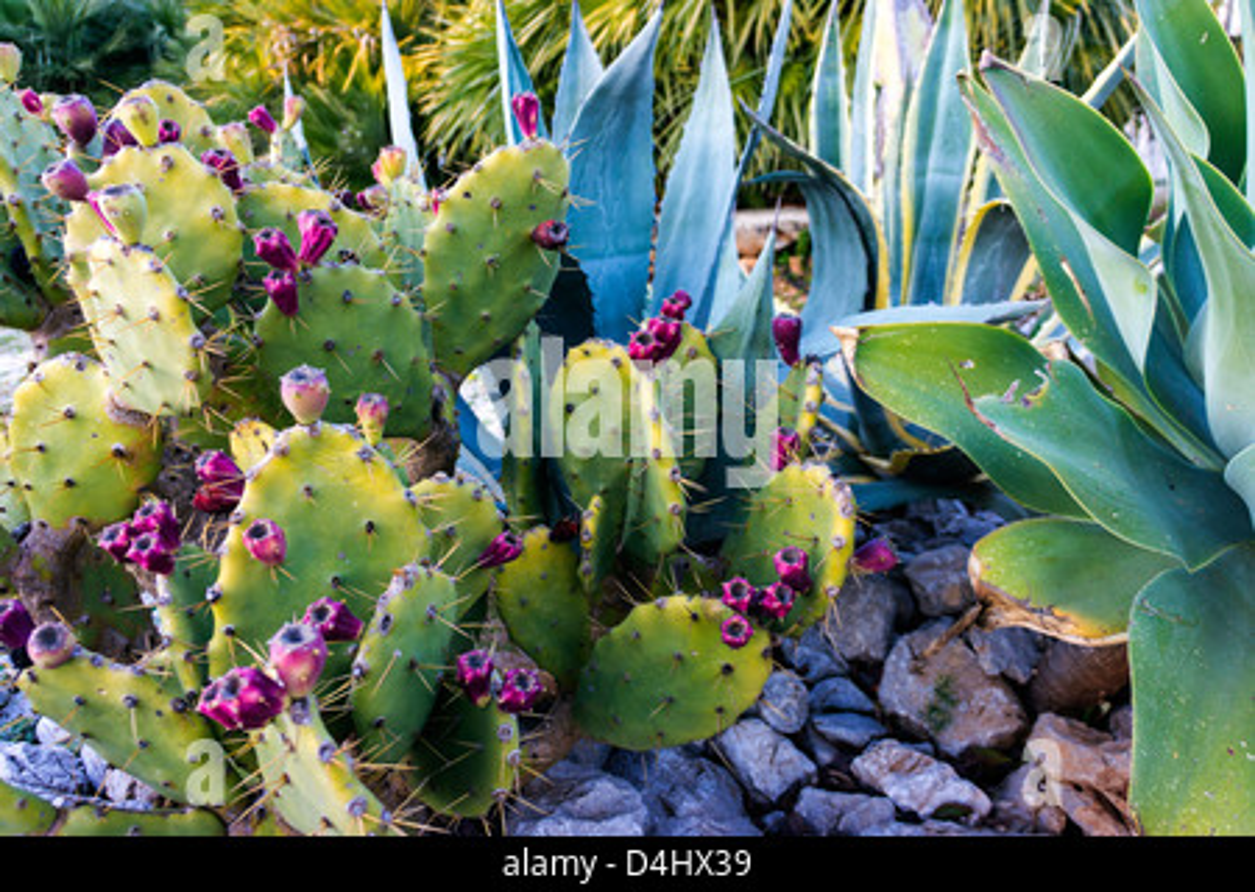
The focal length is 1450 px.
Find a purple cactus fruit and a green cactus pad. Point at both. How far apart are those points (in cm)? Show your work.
Purple cactus fruit: pixel (244, 698), depth ≈ 98.8 cm
Green cactus pad: pixel (319, 536), depth ≈ 119.1 cm
Difference in the image plane ≈ 9.8 cm
Depth difference = 119.1 − 98.8 = 20.3 cm
Total distance = √(difference in the image plane² + depth difference²) = √(9.8² + 20.3²) = 22.5 cm
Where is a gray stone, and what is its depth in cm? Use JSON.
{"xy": [949, 695], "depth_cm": 153.1}
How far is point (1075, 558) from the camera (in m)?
1.396
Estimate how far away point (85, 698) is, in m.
1.166
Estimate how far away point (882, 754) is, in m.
1.476
